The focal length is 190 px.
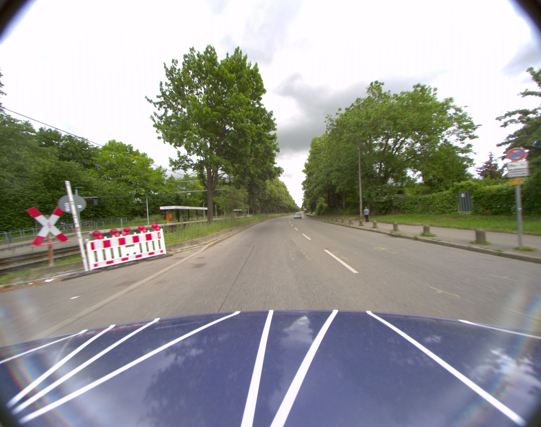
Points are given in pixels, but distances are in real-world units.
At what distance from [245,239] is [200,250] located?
399 cm

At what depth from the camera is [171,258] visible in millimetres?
7406

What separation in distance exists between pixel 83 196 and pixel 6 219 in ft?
17.7

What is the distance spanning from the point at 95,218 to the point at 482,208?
40094 mm

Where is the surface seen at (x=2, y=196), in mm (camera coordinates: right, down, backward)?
(-23543, -1704, -16616)

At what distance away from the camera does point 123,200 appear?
88.6 ft

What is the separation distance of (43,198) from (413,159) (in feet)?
131

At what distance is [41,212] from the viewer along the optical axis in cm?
1831

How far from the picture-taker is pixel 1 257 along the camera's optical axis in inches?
455

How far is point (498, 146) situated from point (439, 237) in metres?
8.46

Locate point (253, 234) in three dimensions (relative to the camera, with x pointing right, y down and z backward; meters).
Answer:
(-1.48, 1.49, -15.30)

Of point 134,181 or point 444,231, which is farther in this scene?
point 134,181

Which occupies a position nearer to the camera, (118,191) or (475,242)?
(475,242)

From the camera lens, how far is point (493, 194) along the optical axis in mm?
13900

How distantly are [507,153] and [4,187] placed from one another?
121 ft

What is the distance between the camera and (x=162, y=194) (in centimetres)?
3852

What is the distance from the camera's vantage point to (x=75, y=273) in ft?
20.7

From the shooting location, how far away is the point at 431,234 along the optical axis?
1104 cm

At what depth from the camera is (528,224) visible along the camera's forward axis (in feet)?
36.5

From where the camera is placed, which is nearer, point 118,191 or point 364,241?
point 364,241

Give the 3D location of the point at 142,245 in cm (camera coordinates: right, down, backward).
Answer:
(-470, 109, -690)

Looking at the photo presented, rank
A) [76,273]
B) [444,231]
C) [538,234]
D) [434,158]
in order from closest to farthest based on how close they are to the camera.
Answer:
[76,273]
[538,234]
[444,231]
[434,158]

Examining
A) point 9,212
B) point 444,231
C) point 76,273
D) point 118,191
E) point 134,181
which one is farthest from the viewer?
point 134,181
